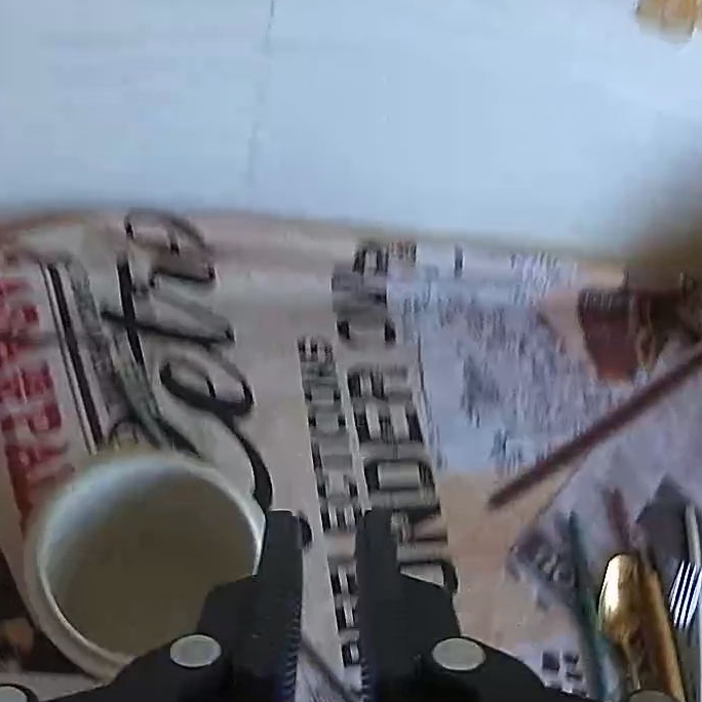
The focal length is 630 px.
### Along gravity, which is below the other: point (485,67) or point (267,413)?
point (267,413)

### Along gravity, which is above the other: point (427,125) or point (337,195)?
point (427,125)

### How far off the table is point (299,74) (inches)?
6.0

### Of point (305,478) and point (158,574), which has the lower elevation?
point (305,478)

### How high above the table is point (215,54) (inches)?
6.4

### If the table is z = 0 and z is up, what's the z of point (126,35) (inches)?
6.8

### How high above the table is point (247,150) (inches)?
3.9

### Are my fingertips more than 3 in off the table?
yep

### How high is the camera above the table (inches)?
12.1

